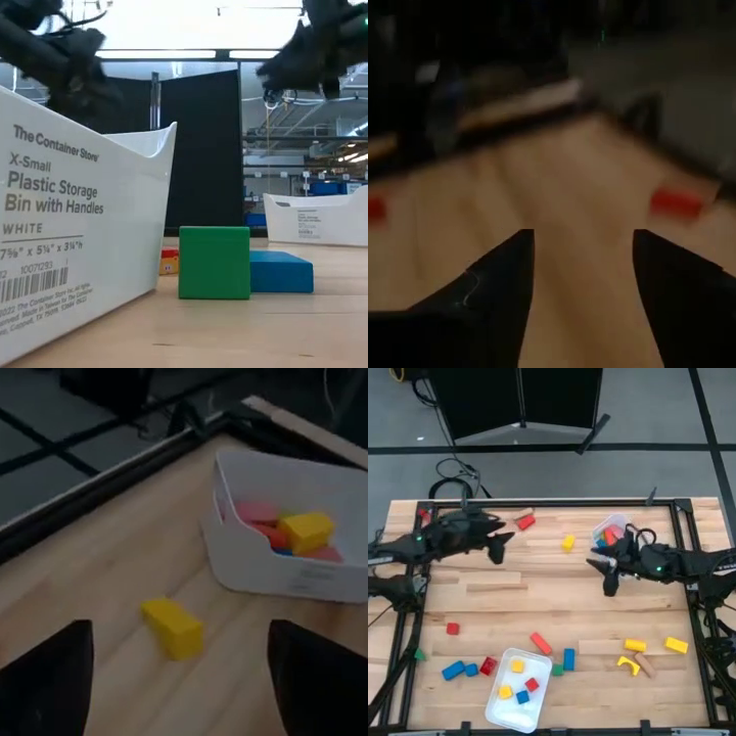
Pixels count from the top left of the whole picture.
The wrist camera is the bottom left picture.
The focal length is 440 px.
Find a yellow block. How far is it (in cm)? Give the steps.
Location: (171, 627)
Opposite edges: (160, 598), (192, 656)
Apparent span = √((192 − 160)² + (656 − 598)²) = 66 px
Physical span ≈ 5.8 cm
Depth = focal length × physical span / apparent span = 440 × 5.8 / 66 = 38.7 cm
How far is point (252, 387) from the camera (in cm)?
306.6
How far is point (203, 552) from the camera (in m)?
0.466
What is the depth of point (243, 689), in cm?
35.5
